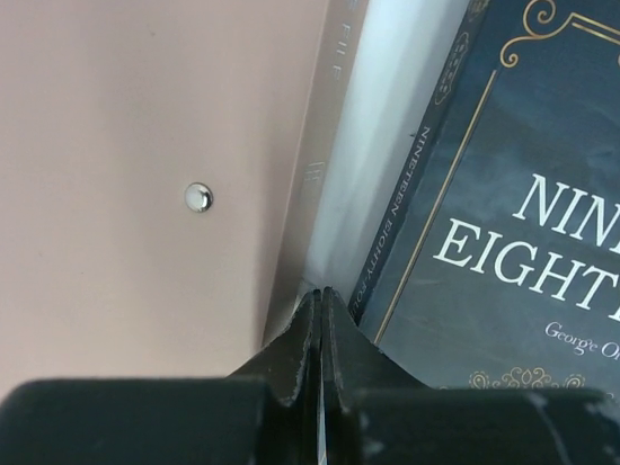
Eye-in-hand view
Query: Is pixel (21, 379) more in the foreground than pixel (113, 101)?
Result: No.
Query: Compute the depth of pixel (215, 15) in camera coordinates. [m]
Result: About 0.110 m.
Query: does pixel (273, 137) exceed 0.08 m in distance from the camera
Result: Yes.
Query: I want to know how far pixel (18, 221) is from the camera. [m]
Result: About 0.134 m.
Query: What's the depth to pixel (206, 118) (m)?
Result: About 0.118 m.
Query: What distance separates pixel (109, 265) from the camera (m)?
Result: About 0.135 m.
